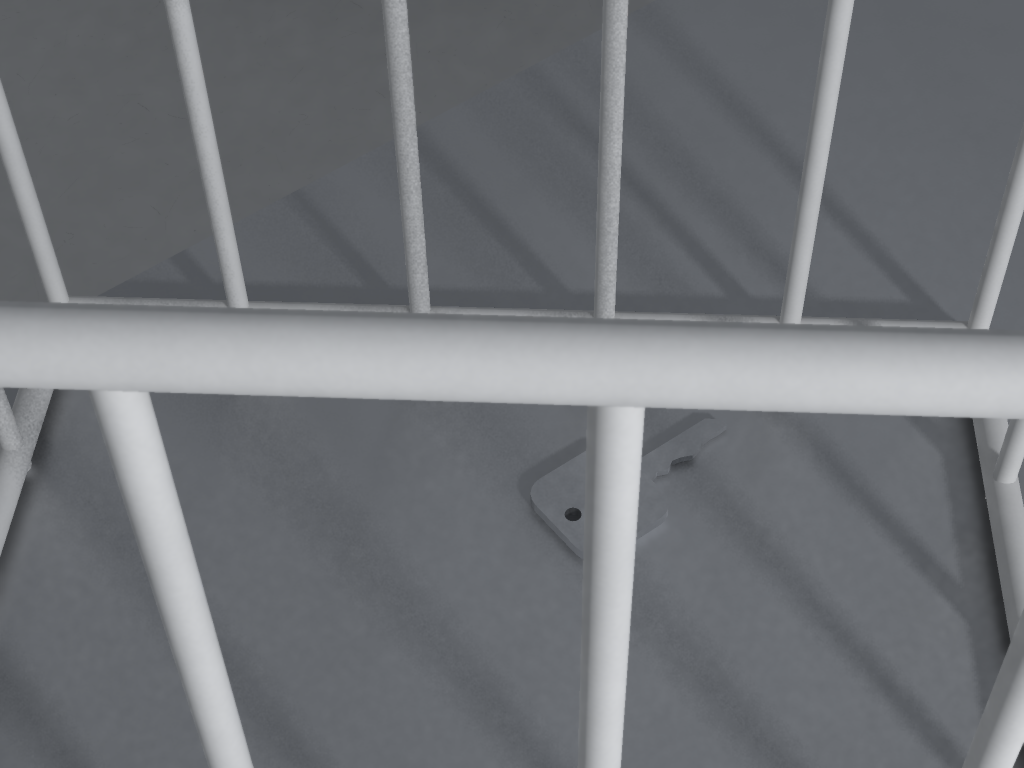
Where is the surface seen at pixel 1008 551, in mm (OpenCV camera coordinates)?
(112, 38, 371)

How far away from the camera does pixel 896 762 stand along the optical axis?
0.346 meters

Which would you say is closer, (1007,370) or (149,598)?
(1007,370)

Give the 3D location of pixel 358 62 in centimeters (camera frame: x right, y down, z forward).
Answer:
(-16.8, -35.3, 179.8)

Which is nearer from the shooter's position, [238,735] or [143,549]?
[143,549]

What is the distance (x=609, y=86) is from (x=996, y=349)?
228 mm

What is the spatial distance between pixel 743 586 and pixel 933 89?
0.194 m

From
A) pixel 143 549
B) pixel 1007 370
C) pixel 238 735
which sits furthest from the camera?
pixel 238 735

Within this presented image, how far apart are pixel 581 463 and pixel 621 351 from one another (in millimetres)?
253

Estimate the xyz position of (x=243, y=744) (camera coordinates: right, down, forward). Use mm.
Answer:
(-34, 45, 206)

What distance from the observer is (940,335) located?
0.146 meters

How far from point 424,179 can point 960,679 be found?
0.207 m

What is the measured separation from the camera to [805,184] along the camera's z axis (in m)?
0.381

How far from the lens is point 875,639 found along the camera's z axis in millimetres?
366

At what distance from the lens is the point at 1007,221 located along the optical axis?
1.266 ft

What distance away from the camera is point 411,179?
386mm

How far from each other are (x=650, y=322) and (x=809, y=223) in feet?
0.822

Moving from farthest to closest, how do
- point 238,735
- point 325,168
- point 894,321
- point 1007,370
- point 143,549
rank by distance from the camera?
point 325,168
point 894,321
point 238,735
point 143,549
point 1007,370

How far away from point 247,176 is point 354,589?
134.5cm

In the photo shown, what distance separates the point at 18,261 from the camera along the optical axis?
5.246 feet

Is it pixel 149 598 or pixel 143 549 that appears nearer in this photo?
pixel 143 549

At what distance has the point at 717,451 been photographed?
40.3 cm

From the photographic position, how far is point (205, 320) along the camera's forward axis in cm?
14.9
